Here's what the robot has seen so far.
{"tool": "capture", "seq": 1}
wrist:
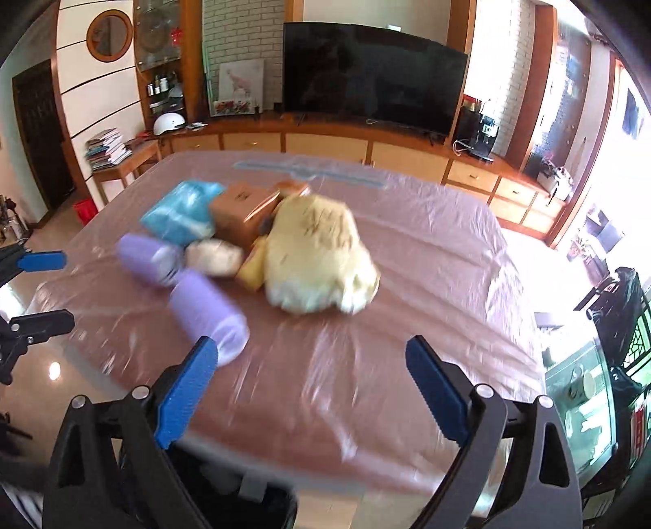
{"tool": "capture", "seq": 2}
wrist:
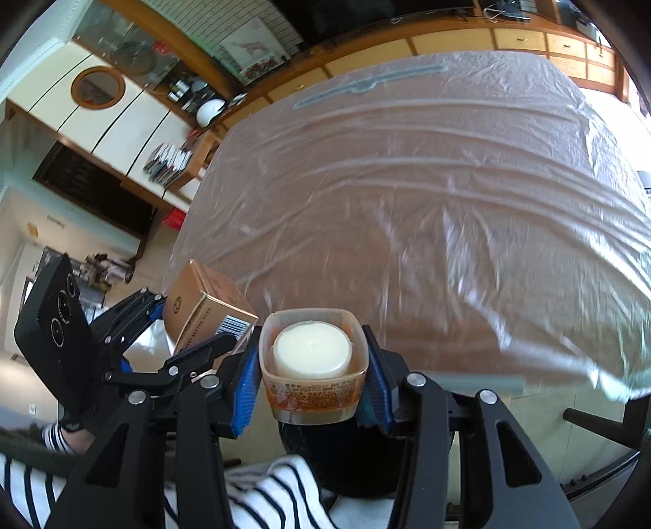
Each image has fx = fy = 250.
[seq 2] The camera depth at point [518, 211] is 0.149 metres.
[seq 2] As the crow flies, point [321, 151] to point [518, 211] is 0.238 metres.
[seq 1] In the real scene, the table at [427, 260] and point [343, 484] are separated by 0.243 metres, point to point.
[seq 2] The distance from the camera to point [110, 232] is 2.435 metres.
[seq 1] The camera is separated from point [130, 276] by 0.233 metres.
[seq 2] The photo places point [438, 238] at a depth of 0.182 metres.
